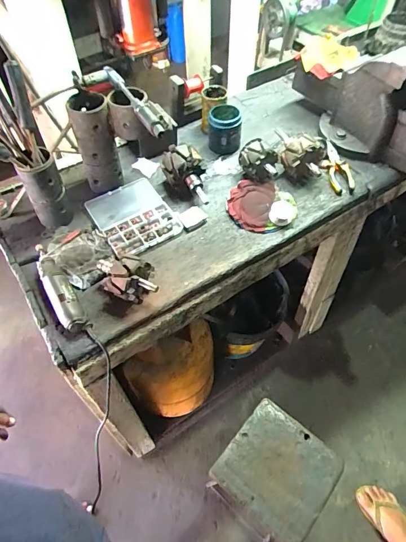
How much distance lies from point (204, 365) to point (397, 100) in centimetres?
87.9

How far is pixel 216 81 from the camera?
1095 mm

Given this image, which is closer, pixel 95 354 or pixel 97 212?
pixel 95 354

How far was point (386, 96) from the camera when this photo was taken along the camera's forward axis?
2.964ft

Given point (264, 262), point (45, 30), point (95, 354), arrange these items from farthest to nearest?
1. point (45, 30)
2. point (264, 262)
3. point (95, 354)

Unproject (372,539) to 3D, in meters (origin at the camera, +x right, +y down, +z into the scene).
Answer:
(0.568, 0.898, 1.232)

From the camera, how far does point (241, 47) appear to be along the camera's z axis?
1.63m

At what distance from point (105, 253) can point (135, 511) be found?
3.124 feet

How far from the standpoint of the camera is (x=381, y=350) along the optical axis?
5.510 ft

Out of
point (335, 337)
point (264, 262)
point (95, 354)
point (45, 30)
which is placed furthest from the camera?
point (335, 337)

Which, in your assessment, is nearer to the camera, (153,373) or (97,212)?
(97,212)

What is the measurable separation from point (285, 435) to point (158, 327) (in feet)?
1.51

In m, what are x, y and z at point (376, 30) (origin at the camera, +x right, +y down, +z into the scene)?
(0.608, -0.838, 1.285)

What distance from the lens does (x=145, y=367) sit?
1.08 meters

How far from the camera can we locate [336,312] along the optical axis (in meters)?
1.79

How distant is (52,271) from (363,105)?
891mm

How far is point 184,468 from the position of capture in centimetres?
138.6

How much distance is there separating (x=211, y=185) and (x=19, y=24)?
0.67 metres

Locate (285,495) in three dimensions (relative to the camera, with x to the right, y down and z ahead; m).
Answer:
(0.196, 0.538, 0.881)

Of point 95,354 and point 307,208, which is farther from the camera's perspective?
point 307,208

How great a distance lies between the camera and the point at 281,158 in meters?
0.97

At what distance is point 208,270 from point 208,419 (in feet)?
2.87

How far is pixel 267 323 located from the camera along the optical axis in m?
1.26
